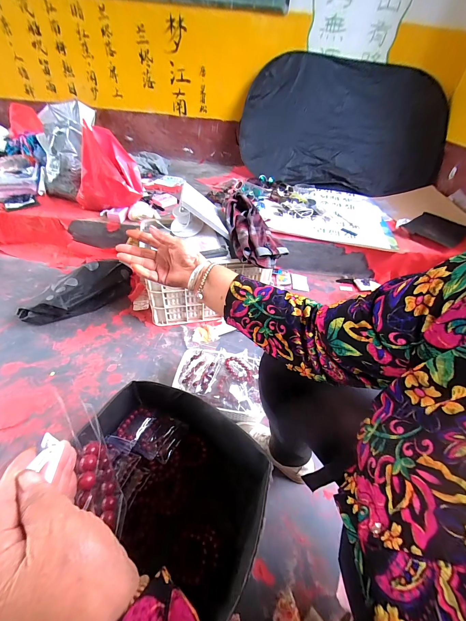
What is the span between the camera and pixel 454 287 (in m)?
0.201

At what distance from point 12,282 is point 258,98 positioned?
2.098 meters

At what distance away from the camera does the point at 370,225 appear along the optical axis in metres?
1.491

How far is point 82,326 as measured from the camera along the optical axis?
3.379ft

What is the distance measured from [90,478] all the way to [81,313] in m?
0.972

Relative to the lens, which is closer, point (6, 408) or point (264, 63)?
point (6, 408)

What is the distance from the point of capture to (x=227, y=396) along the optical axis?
0.732 m

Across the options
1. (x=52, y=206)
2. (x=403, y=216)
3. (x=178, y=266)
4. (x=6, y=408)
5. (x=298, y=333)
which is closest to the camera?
(x=298, y=333)

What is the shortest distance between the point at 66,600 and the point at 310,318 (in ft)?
1.091

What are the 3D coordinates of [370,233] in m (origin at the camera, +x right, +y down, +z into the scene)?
(0.776, -0.436, 1.423)

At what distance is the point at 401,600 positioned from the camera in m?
0.178

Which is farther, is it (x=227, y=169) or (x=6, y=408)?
(x=227, y=169)

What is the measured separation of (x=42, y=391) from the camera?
2.632ft

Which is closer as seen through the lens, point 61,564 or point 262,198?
point 61,564

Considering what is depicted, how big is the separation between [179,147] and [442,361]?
265.9 centimetres

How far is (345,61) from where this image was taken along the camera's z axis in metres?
1.709

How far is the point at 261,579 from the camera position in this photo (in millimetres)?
540

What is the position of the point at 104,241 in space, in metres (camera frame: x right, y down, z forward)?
(-0.699, -0.376, 1.373)

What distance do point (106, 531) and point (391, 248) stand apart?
1.504m

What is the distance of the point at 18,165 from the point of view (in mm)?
1545

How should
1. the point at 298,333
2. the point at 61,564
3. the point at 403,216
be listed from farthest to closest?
1. the point at 403,216
2. the point at 298,333
3. the point at 61,564

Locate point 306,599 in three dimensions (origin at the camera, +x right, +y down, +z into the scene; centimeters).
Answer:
(15.8, 62.0, 54.1)

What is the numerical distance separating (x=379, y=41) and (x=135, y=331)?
7.457 feet
